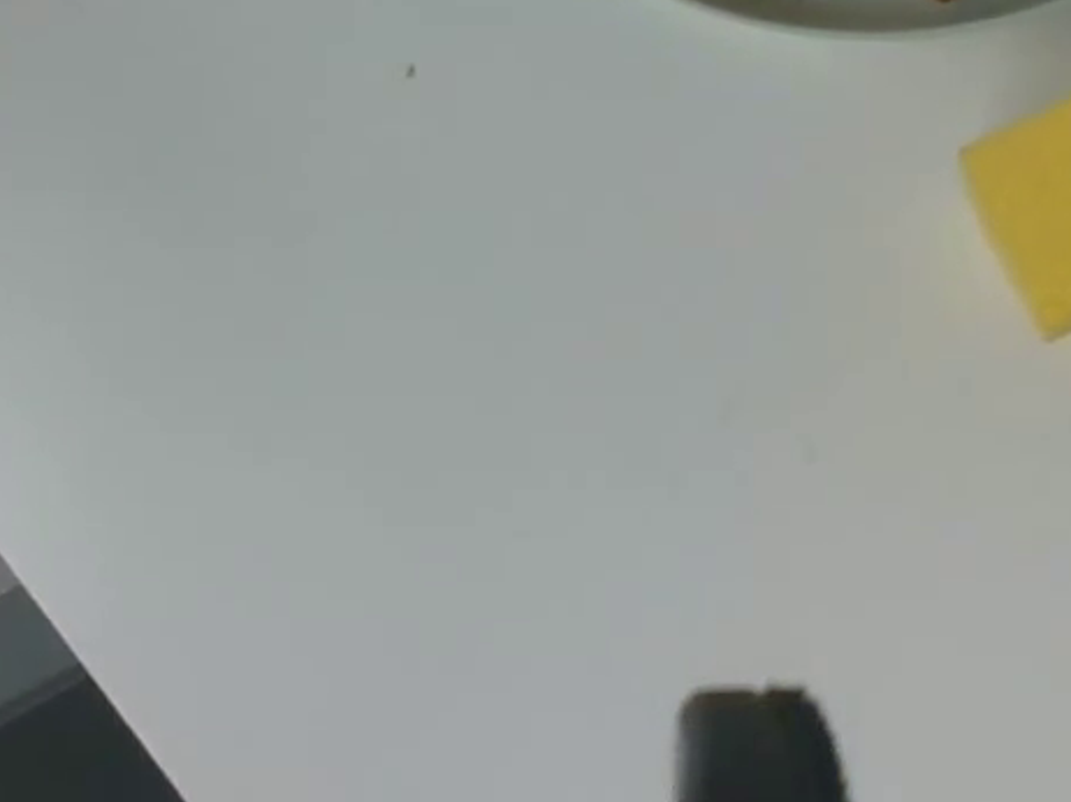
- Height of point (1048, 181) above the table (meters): 0.035
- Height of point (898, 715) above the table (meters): 0.000
